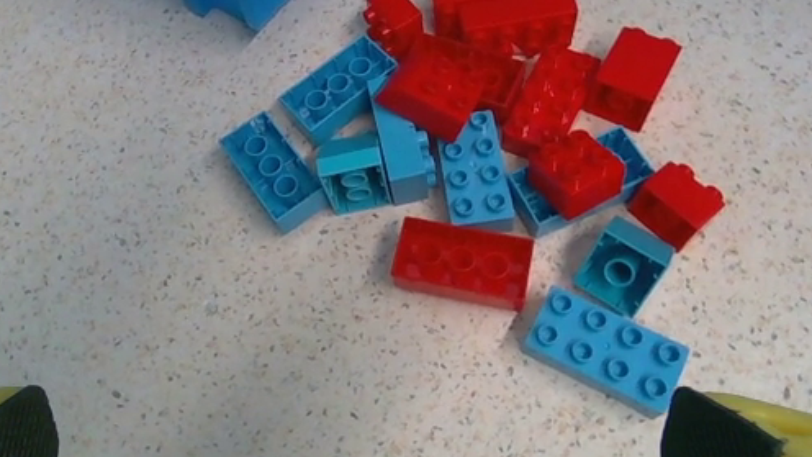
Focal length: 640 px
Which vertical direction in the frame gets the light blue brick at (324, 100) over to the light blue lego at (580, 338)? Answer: down
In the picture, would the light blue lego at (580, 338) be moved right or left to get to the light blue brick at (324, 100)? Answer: left
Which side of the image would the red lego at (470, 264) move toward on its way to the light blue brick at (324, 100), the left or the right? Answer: left
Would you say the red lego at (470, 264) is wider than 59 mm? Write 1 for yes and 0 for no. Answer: 0
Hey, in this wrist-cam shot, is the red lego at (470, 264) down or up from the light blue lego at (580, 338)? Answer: up
